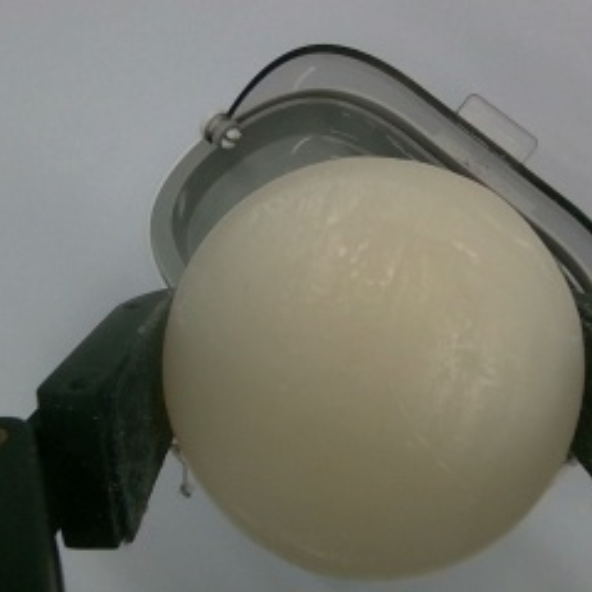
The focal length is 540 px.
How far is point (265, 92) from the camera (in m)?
0.147
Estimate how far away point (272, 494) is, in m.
0.078
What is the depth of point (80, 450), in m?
0.067
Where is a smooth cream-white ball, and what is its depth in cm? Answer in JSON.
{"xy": [373, 339], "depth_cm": 7.5}
